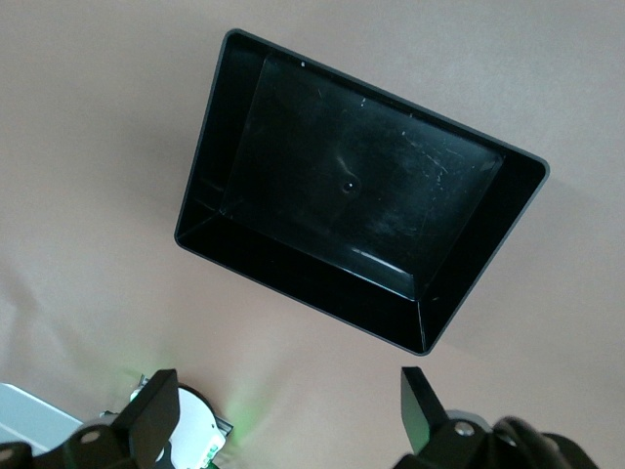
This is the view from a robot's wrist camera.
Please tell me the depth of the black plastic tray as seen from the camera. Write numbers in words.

forty-eight centimetres

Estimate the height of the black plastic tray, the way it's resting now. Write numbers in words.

nine centimetres

